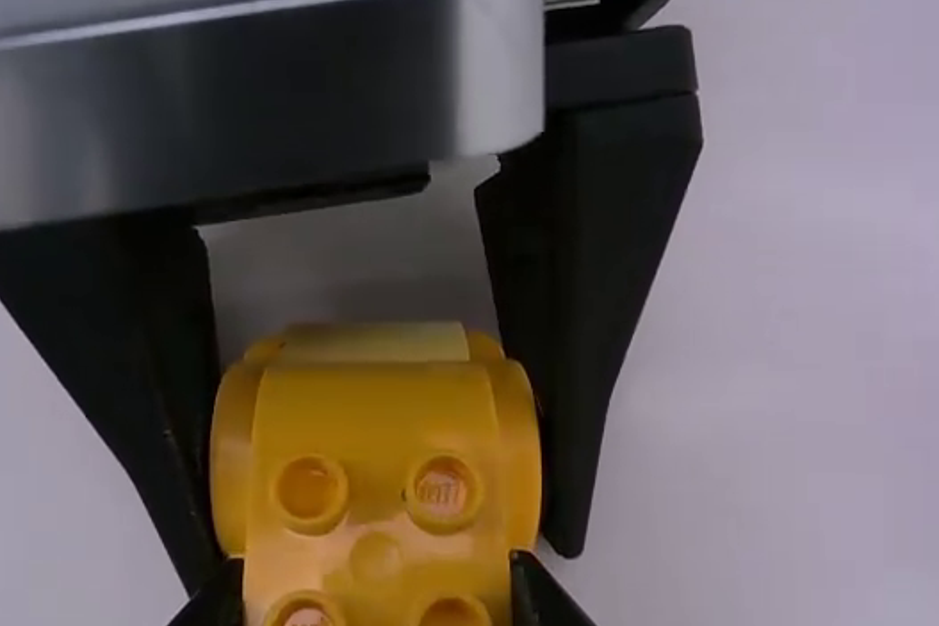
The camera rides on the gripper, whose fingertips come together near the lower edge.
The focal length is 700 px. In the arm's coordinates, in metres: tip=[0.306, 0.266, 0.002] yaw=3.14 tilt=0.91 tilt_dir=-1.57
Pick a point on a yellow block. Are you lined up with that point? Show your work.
Yellow block: at (376, 457)
Going straight down, the gripper lands at: (377, 596)
Error right in the picture ≈ 0.000 m
Error up in the picture ≈ 0.014 m
Picture right, in the arm's axes = (cos(yaw), sin(yaw)) = (cos(3.14), sin(3.14)) = (-1.000, 0.002)
Picture up, in the arm's axes = (-sin(yaw), cos(yaw)) = (-0.002, -1.000)
Move = error right * picture right + error up * picture up = 0.000 * (-1.000, 0.002) + 0.014 * (-0.002, -1.000) = (0.000, -0.014) m
New position = tip + move = (0.306, 0.266) + (0.000, -0.014) = (0.306, 0.252) m
Distance to move = sqrt(0.000^2 + (-0.014)^2) = 0.014 m
Lined up (within 0.02 m)? 0.014 < 0.02, so yes
